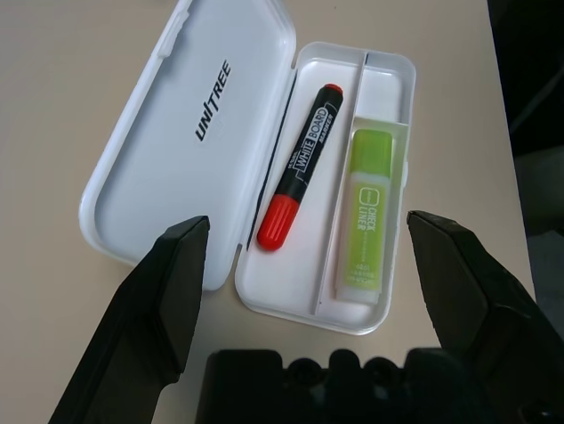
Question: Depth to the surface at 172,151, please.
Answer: ~16.4 cm

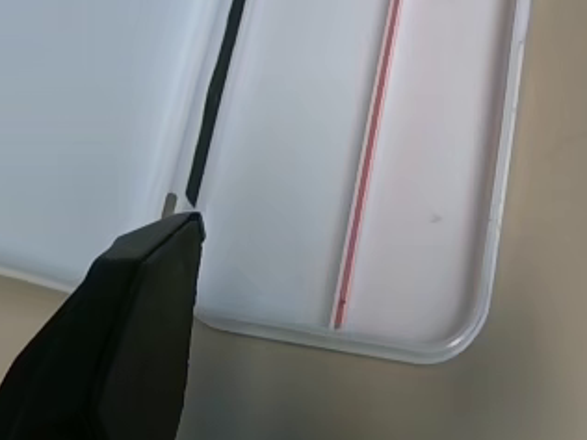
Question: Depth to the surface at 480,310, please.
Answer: ~19.0 cm

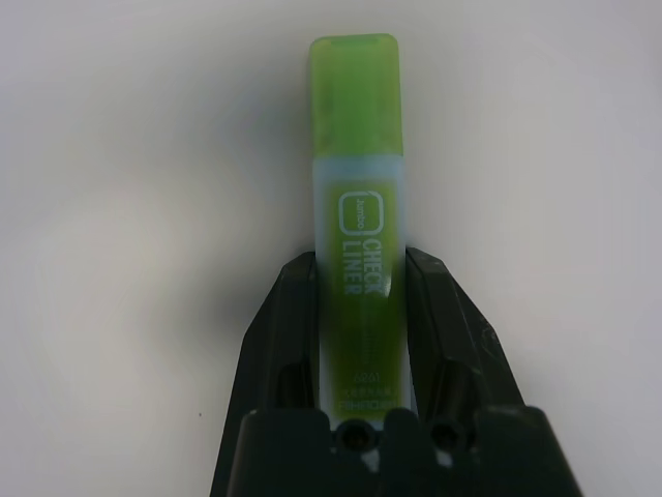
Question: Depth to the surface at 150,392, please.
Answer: ~12.7 cm

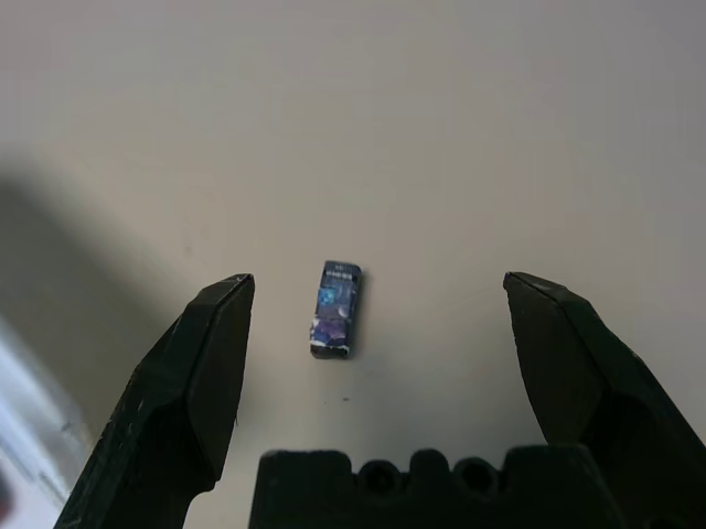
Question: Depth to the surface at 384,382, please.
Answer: ~18.4 cm

